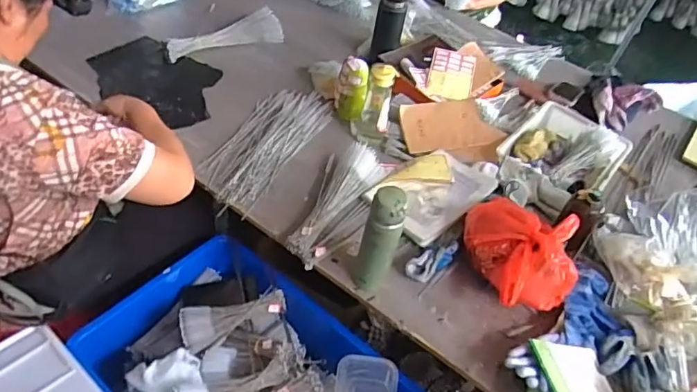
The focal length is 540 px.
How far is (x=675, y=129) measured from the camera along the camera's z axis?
1.381m

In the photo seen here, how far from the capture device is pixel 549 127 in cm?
133.5

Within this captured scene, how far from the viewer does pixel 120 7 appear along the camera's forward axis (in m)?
1.448

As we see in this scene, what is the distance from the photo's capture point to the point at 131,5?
1.446 metres

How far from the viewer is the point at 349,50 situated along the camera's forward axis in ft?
4.840

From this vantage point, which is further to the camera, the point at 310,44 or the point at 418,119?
the point at 310,44

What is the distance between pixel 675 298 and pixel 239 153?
0.892m

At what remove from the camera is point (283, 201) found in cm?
109.6

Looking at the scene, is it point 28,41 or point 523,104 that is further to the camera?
point 523,104

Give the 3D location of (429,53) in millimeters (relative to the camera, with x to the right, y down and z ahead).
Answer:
(210, -371, 1395)

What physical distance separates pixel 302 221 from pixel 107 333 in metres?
0.433

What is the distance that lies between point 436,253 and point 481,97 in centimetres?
50.2

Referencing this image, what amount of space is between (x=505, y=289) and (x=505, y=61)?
79.8 centimetres

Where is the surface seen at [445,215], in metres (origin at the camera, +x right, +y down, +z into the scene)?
(0.198, 0.040, 1.090)

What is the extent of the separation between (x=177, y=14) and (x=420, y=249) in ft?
3.322

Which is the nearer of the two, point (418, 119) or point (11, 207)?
point (11, 207)

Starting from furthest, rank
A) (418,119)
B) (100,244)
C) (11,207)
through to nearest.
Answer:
(418,119) → (100,244) → (11,207)

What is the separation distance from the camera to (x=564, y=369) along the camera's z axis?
852 mm

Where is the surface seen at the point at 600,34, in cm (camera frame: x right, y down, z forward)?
(111.8, -71.5, 237.8)

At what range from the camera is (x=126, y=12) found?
4.793 feet

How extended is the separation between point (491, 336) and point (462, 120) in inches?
20.83

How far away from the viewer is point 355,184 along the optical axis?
3.609ft

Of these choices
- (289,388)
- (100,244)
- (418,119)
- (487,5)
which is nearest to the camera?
(289,388)
